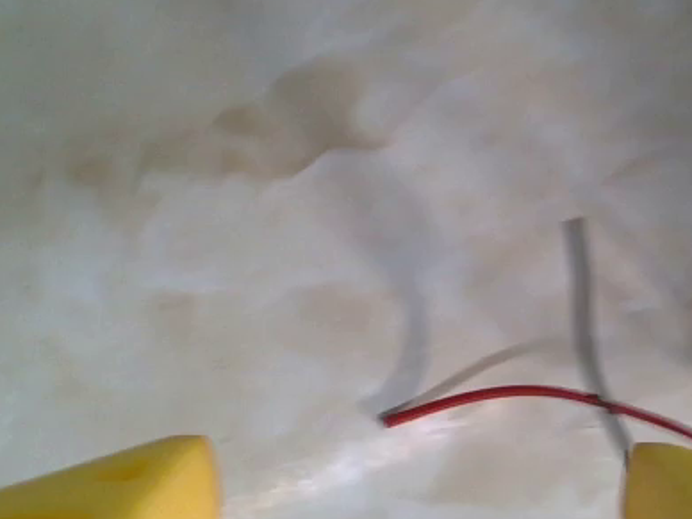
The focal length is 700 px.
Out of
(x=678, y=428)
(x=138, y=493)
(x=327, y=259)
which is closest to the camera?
(x=138, y=493)

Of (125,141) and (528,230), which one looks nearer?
(125,141)

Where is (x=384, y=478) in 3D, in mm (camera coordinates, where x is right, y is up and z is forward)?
(11, -62, 203)

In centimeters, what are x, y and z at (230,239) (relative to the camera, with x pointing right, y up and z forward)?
(-2.8, 0.5, 18.0)

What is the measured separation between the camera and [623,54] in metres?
0.217

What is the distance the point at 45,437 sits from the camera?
0.170m

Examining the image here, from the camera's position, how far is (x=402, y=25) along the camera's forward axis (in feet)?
0.622

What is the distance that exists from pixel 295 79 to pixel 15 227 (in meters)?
0.074

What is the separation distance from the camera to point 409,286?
0.653 feet

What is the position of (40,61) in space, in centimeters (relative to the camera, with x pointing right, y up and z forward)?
(-6.8, 4.4, 16.0)

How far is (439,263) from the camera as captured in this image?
0.661 ft

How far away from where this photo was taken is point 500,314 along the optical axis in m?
0.211

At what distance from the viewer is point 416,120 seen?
0.194 m

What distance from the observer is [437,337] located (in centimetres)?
20.4

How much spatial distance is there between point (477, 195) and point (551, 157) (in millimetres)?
29

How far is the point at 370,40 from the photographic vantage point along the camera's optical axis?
18.7 cm

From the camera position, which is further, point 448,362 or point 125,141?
point 448,362

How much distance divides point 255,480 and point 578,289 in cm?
11.3

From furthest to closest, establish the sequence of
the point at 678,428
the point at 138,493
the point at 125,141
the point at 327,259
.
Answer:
the point at 678,428, the point at 327,259, the point at 125,141, the point at 138,493

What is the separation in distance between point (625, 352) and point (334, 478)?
10.6 cm

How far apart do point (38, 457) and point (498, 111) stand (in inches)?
5.88
